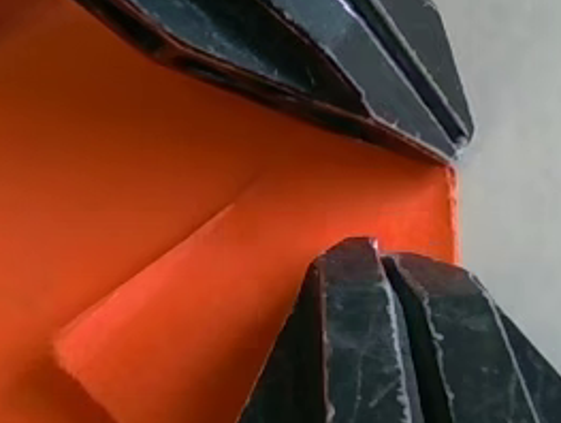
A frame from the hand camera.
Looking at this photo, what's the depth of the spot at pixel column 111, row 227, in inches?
4 in
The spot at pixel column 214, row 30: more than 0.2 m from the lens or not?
no
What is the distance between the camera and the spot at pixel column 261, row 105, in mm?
118 mm
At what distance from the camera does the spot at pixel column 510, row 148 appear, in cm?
11 cm
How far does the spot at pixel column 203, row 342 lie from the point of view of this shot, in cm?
10 cm
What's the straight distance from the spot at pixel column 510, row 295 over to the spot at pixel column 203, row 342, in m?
0.04 m
